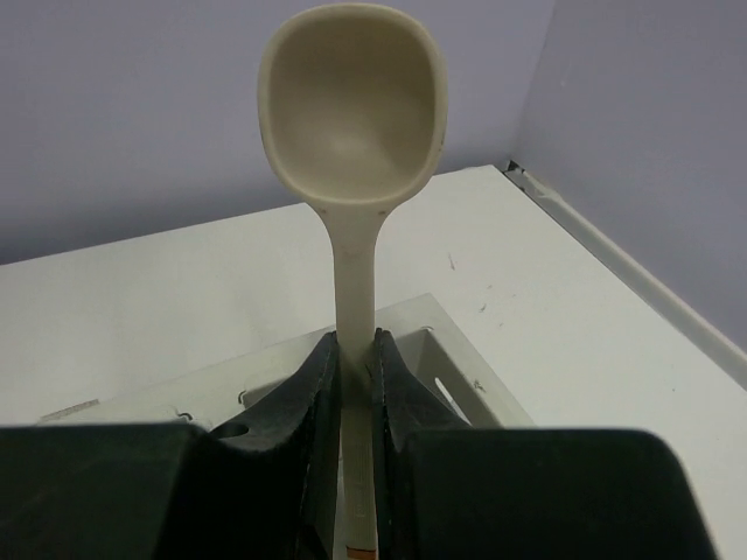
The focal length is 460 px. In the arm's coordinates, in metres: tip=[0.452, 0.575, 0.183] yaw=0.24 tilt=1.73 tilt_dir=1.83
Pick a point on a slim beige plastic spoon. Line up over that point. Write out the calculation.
Slim beige plastic spoon: pixel (351, 90)
Going straight down, the gripper lands at: (359, 342)
Offset right in the picture ≈ -0.008 m
Offset up in the picture ≈ 0.017 m
Picture right, in the arm's axes = (cos(yaw), sin(yaw)) = (cos(0.24), sin(0.24)) = (0.971, 0.238)
Picture up, in the arm's axes = (-sin(yaw), cos(yaw)) = (-0.238, 0.971)
Move = offset right × picture right + offset up × picture up = -0.008 × (0.971, 0.238) + 0.017 × (-0.238, 0.971) = (-0.012, 0.015) m
New position = tip + move = (0.452, 0.575) + (-0.012, 0.015) = (0.440, 0.590) m
Distance to move = √((-0.012)² + 0.015²) = 0.019 m
Lined up before moving (within 0.02 m)? 0.019 < 0.02, so yes
